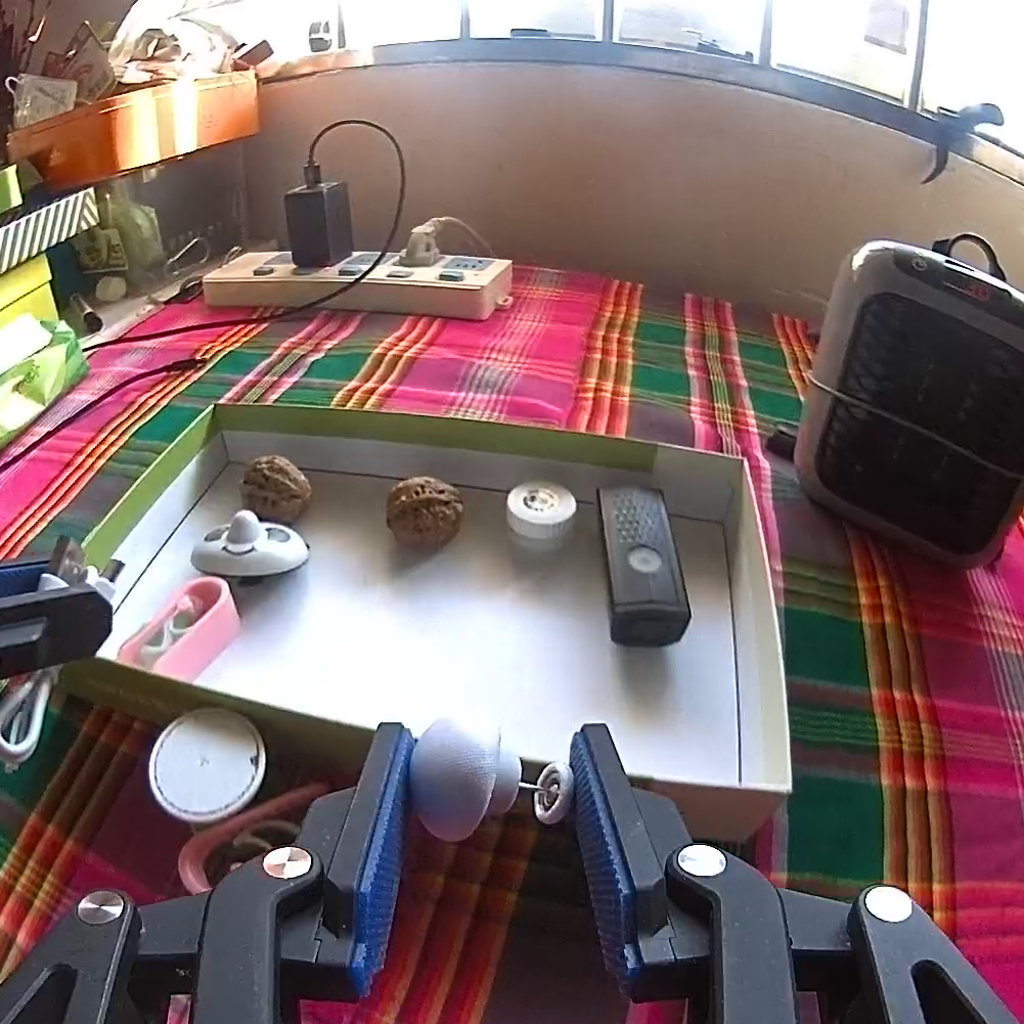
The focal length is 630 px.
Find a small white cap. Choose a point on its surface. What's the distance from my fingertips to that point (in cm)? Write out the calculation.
Where the fingertips would meet: pixel (489, 759), depth ~ 12.9 cm
Small white cap: pixel (542, 507), depth ~ 23.6 cm
Ahead = object depth - fingertip depth = 23.6 - 12.9 = 10.7 cm
Right of the fingertips ~ 2.1 cm
Down from the fingertips ~ -6.6 cm
Distance = sqrt(ahead**2 + right**2 + down**2) = sqrt(10.7**2 + 2.1**2 + (-6.6)**2) = 12.7 cm
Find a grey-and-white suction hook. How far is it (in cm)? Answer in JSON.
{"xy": [251, 543], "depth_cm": 21.9}
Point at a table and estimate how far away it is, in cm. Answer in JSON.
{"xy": [1003, 717], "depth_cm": 18.7}
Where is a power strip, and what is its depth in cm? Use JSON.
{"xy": [418, 296], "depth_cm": 41.4}
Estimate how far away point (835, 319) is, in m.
0.221
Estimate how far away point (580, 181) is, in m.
0.488
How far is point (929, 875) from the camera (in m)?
0.150
